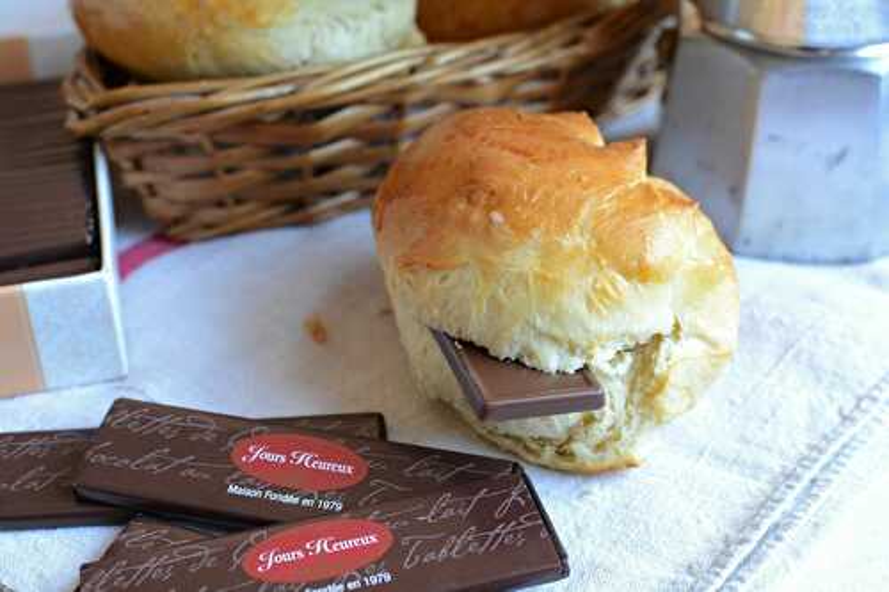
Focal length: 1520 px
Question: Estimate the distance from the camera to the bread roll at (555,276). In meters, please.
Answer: 0.323 m

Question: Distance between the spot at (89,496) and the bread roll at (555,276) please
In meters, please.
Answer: 0.109 m

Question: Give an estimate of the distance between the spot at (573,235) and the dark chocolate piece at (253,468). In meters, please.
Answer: 0.085 m

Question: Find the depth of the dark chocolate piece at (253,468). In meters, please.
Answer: 0.328 m

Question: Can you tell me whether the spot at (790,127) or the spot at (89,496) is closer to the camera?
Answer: The spot at (89,496)

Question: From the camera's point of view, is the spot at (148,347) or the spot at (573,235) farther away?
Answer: The spot at (148,347)

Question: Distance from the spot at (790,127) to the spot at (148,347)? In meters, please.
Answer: 0.178 m

